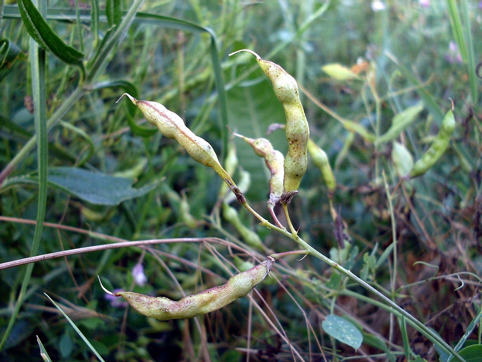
Query: How broad is the green leaf at [255, 126] (inches)?
Result: about 0.6 inches
Query: Along the viewing direction, how far away is the green leaf at [255, 126] (inches)?
Result: about 6.7 inches
